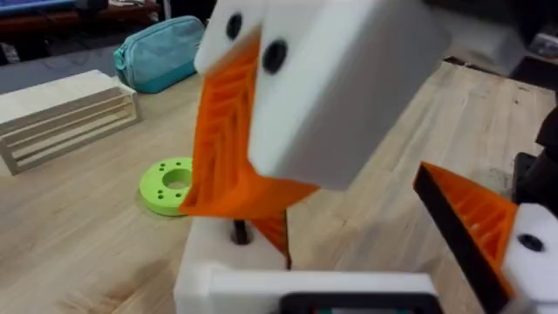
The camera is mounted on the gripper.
camera depth of point <201, 28> (metres): 0.690
point <325, 30> → point <44, 110> length (metres): 0.467
deeper of point <411, 184> and point <279, 174>: point <411, 184>
direct distance point <411, 184>–point <405, 289> (metres): 0.379
point <325, 30> z distance from camera (metres): 0.083
distance between point <279, 174> and point <441, 156> (metres): 0.484
lens-to-point <44, 110> distance (metres): 0.421
